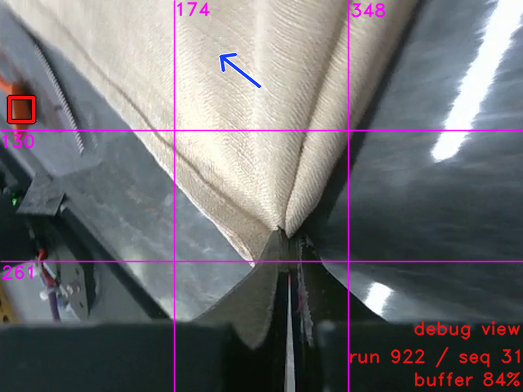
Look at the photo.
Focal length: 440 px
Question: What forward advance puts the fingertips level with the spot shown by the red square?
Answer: 0.154 m

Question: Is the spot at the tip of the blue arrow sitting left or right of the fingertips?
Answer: Left

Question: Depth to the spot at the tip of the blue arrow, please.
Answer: 0.150 m

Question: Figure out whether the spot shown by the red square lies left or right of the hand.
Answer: Left

